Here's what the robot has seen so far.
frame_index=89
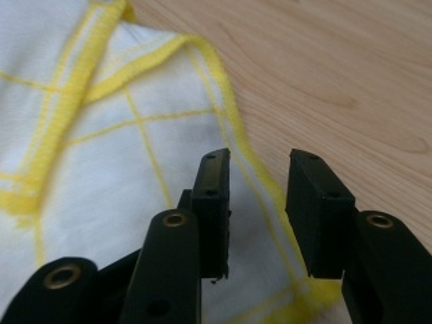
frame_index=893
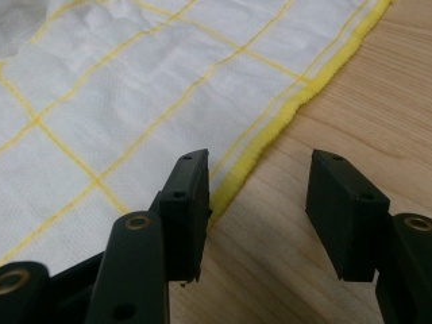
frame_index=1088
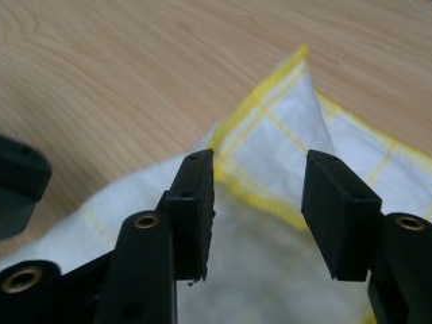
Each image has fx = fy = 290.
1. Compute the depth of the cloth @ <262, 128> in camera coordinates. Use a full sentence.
The depth of the cloth @ <262, 128> is 157 millimetres.
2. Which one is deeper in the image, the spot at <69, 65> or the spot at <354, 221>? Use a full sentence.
Of the spot at <354, 221> and the spot at <69, 65>, the one with the larger depth is the spot at <69, 65>.
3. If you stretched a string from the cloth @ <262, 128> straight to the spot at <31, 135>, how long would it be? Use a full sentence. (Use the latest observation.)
A straight line from the cloth @ <262, 128> to the spot at <31, 135> would be 148 millimetres long.
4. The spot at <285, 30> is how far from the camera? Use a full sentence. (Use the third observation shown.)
The spot at <285, 30> appears at a camera distance of 277 millimetres.
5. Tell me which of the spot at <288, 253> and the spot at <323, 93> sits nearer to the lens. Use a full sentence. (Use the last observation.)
Between the spot at <323, 93> and the spot at <288, 253>, the nearer to the camera turns out to be the spot at <288, 253>.
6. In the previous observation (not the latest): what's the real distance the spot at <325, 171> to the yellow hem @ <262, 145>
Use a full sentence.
Measured in 3D, the distance from the spot at <325, 171> to the yellow hem @ <262, 145> is 44 millimetres.
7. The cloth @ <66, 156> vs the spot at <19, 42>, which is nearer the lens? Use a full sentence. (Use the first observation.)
The nearer to the camera, of the cloth @ <66, 156> and the spot at <19, 42>, is the cloth @ <66, 156>.
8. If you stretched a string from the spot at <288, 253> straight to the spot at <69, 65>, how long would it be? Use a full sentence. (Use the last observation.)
The spot at <288, 253> and the spot at <69, 65> are 219 millimetres apart.
